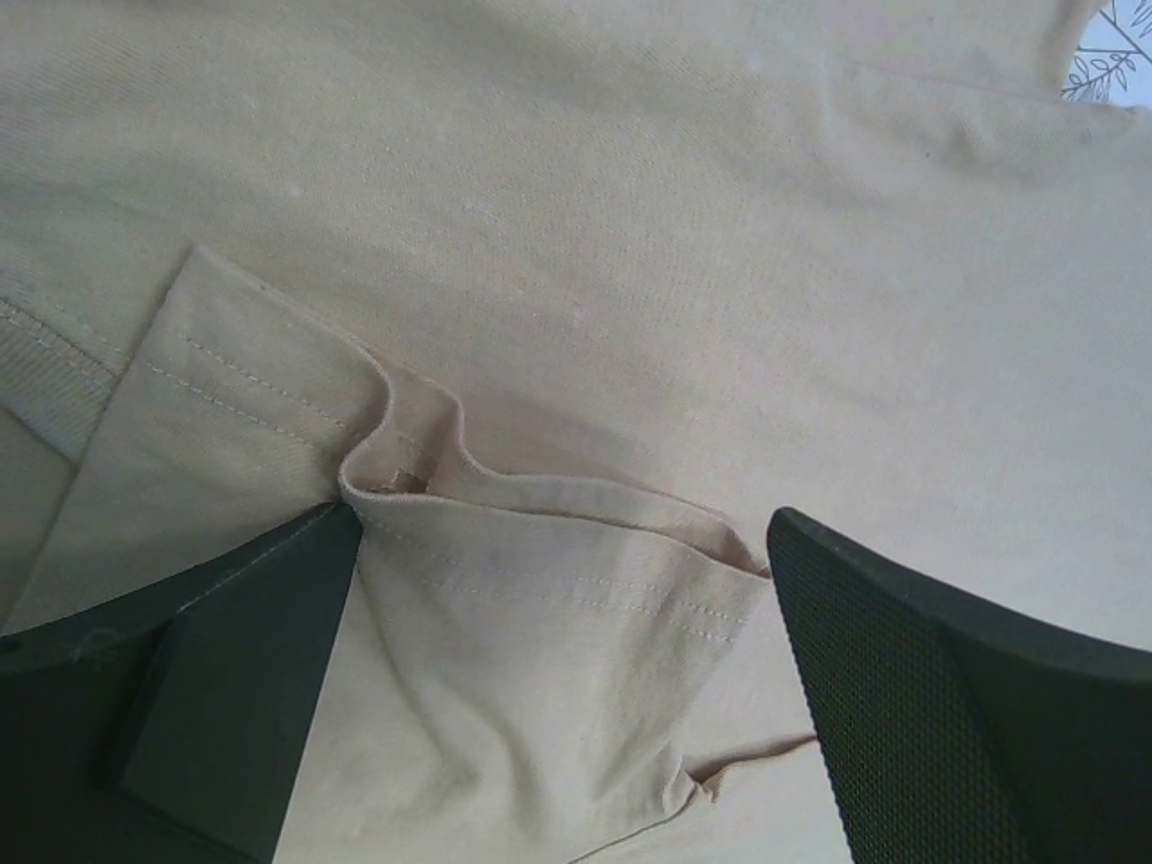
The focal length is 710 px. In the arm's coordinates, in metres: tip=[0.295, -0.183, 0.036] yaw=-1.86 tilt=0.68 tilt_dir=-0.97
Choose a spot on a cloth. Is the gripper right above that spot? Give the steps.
Cloth: at (738, 260)
Where the gripper would land: (512, 482)
Offset right in the image ≈ 0.059 m
Offset up in the image ≈ 0.049 m
Image right, in the arm's axes = (cos(yaw), sin(yaw)) = (cos(-1.86), sin(-1.86)) = (-0.285, -0.958)
Image up, in the arm's axes = (-sin(yaw), cos(yaw)) = (0.958, -0.285)
Move = offset right × image right + offset up × image up = 0.059 × (-0.285, -0.958) + 0.049 × (0.958, -0.285) = (0.030, -0.070) m
Target = tip + move = (0.295, -0.183) + (0.030, -0.070) = (0.325, -0.253) m
Distance to move = √(0.030² + (-0.070)²) = 0.076 m
Lined up (within 0.02 m)? 0.076 ≥ 0.02, so no
